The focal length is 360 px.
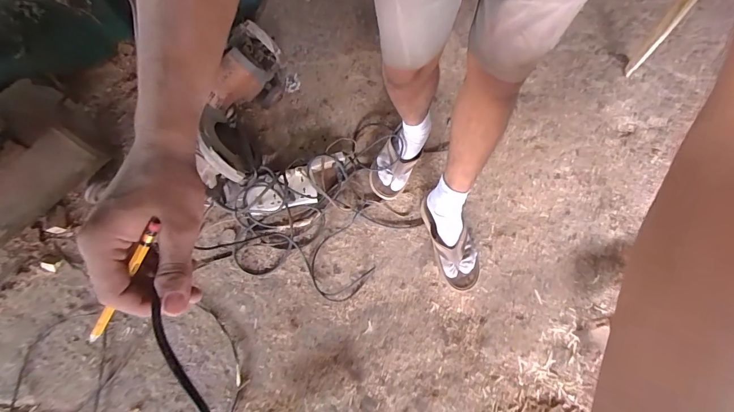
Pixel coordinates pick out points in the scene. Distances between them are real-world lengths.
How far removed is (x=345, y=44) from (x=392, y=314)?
0.850 meters

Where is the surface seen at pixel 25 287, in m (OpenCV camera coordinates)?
(-0.928, 0.221, 0.988)

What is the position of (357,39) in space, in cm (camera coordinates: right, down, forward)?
(-3.2, -53.5, 117.1)

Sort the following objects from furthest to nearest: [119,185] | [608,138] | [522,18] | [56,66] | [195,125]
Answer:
[608,138] > [56,66] > [522,18] > [195,125] > [119,185]

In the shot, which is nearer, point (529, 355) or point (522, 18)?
point (522, 18)

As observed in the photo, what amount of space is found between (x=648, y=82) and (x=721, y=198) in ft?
4.211

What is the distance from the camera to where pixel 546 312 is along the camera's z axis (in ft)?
3.196

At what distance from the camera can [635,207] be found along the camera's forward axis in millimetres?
1054

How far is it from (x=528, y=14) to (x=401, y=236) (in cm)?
63.7

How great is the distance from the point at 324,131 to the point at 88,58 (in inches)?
27.08

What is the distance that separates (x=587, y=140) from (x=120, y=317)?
4.646ft

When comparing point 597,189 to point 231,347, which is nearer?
point 231,347

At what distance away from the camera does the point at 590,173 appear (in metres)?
1.080

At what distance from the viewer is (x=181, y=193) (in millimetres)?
271

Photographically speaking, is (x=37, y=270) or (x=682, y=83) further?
(x=682, y=83)

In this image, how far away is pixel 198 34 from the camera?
29.4 cm

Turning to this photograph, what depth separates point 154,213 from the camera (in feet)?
0.841

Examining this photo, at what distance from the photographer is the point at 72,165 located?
86.9 cm

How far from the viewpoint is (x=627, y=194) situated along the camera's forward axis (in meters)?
1.073

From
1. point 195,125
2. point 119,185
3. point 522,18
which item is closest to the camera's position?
point 119,185

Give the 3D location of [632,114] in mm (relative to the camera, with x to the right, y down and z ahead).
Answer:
(823, -286, 1128)

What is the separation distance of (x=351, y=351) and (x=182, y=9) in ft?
2.834

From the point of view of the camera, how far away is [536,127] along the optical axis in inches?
43.52
